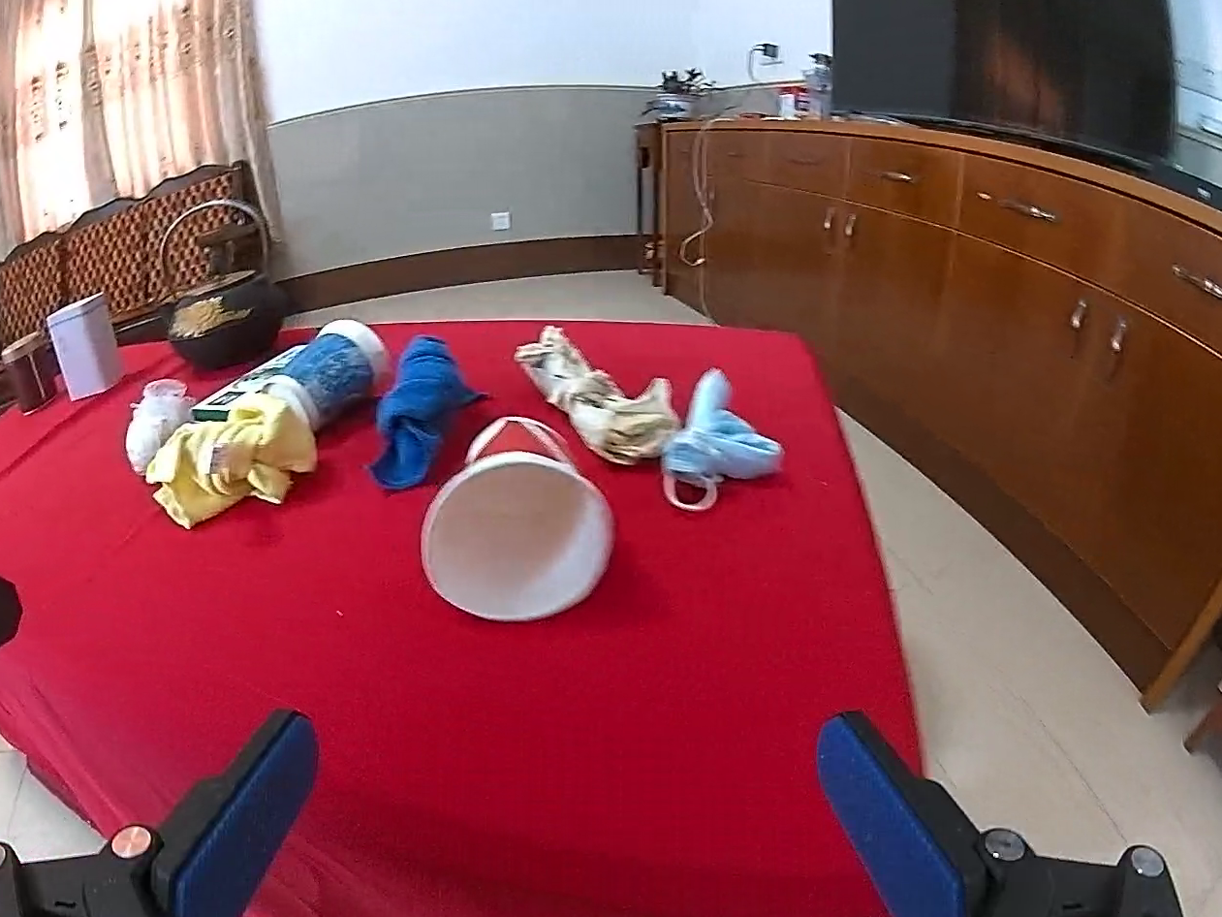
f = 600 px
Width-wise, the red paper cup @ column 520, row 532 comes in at 3 inches.
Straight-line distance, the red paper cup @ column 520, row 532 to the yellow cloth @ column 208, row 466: 8 inches.
